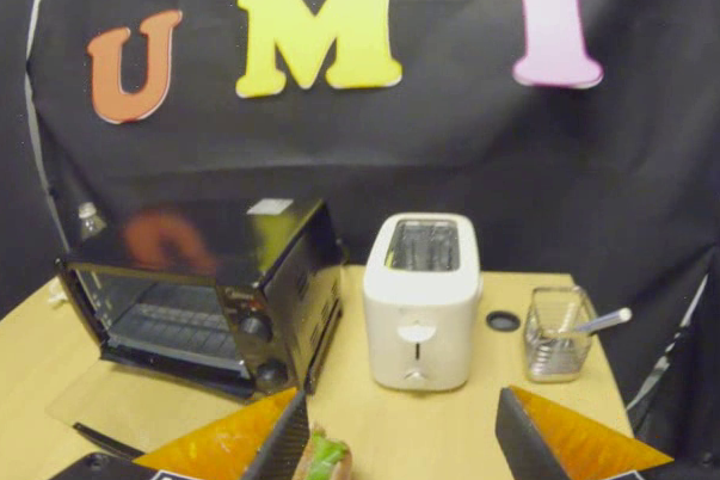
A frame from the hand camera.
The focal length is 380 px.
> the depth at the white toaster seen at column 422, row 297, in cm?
37.8 cm
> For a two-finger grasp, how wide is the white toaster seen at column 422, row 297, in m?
0.116 m
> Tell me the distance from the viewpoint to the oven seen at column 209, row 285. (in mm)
335 mm
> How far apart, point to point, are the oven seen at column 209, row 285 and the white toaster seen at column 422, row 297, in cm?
20.9 cm
